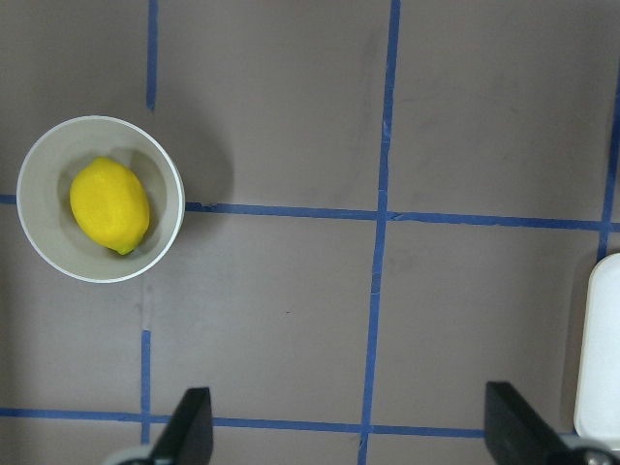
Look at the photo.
* **point 416,275 camera distance (centimetres):** 48
* **point 487,433 distance from point 38,55 (centimetres):** 52
* **distance camera to point 120,45 (centimetres):** 46
* **nearer item, point 487,433 vs point 38,55:** point 487,433
